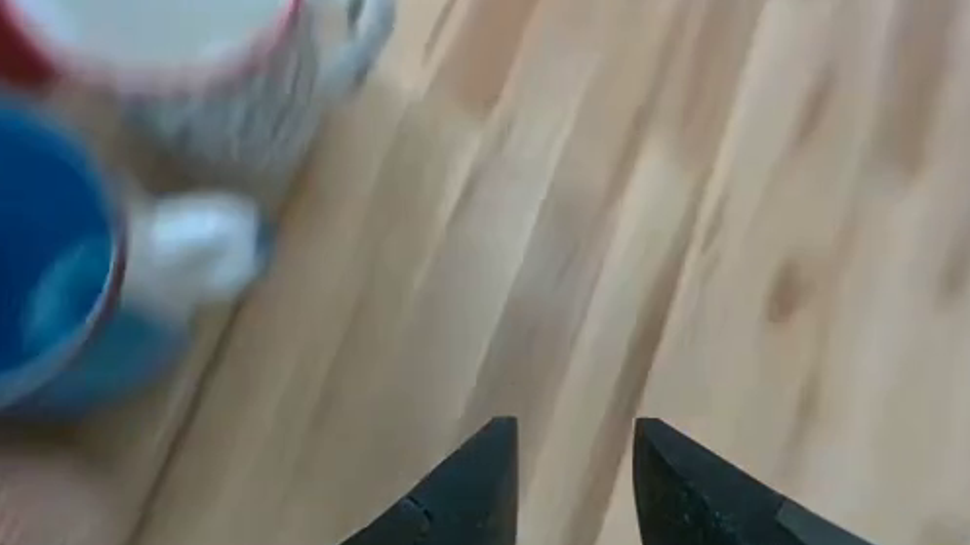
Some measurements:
Question: Is the gripper going to be short of the white mug near (x=203, y=51) even after moving 0.3 meters in the direction it points? (Y/N)
Answer: N

Question: Need to align with the white mug near (x=203, y=51): what's my horizontal and vertical correction? Use a full sentence.
Answer: Lining up the fingers on the white mug near (x=203, y=51) means moving them 0.105 meters to the left and 0.071 meters up.

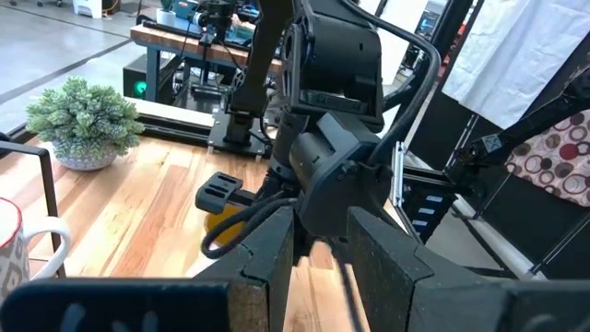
Question: Is the gripper going to be short of the white handle even after moving 0.21 meters in the direction it points? (Y/N)
Answer: N

Question: Need to align with the white handle: what's my horizontal and vertical correction? Use a full sentence.
Answer: Lining up the fingers on the white handle means moving them 0.206 meters to the left and 0.068 meters down.

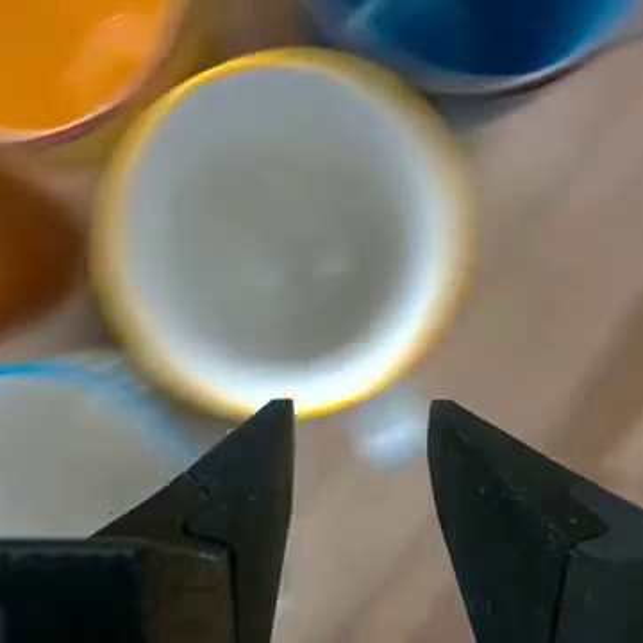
Question: Is the gripper going to be short of the yellow-rimmed mug near (x=29, y=74) even after moving 0.2 meters in the direction it points? (Y/N)
Answer: N

Question: Need to align with the yellow-rimmed mug near (x=29, y=74): what's my horizontal and vertical correction? Use a full sentence.
Answer: Lining up the fingers on the yellow-rimmed mug near (x=29, y=74) means moving them 0.115 meters to the left and 0.070 meters up.

